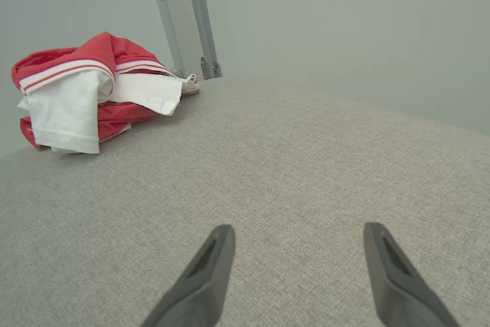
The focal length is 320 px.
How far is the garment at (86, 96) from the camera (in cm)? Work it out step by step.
Real size ≈ 14.8 cm
Opposite edges: (29, 113), (170, 72)
Size in pixels = √((170 − 29)² + (113 − 72)²) = 147 px
Depth = focal length × real size ÷ size in pixels = 320 × 14.8 ÷ 147 = 32.2 cm
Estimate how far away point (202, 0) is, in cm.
84.9
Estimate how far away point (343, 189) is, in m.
0.243
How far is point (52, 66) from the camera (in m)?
0.301
